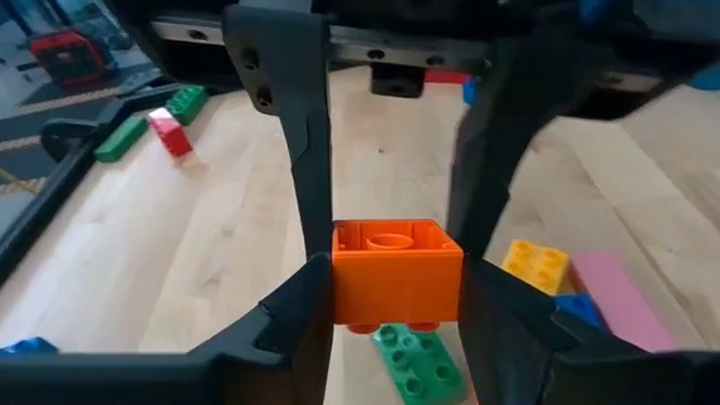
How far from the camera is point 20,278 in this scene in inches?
13.57

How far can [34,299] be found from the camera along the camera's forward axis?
32.2 cm

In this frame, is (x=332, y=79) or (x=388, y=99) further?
(x=332, y=79)

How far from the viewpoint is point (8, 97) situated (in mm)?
3375

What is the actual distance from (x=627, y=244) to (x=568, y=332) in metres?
0.234

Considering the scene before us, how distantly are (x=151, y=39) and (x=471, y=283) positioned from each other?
12.6 centimetres

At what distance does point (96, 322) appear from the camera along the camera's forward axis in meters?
0.291

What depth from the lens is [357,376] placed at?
0.744 ft

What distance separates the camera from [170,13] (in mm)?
129

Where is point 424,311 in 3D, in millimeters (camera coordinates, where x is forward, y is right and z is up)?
(104, 16, -28)

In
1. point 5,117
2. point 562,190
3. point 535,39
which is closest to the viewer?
point 535,39

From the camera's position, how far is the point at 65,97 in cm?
308.0

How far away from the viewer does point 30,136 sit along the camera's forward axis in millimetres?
2720

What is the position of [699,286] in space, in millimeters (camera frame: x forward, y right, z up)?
(227, 190, -47)

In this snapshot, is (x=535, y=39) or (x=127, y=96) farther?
(x=127, y=96)

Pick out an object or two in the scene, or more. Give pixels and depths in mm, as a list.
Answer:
- green brick (417, 367): 205 mm

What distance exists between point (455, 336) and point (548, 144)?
19.4 cm

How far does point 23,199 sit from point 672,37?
276.3 centimetres
